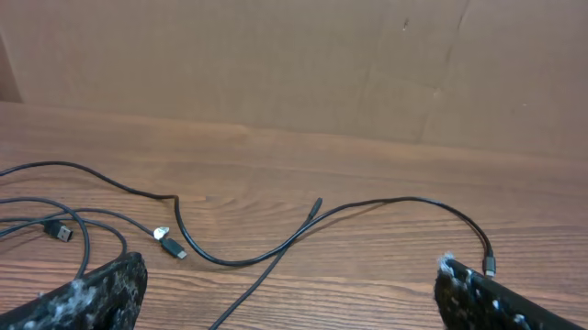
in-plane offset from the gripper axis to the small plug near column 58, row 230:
Left: 24 cm, down: 12 cm
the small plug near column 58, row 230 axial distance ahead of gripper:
17 cm
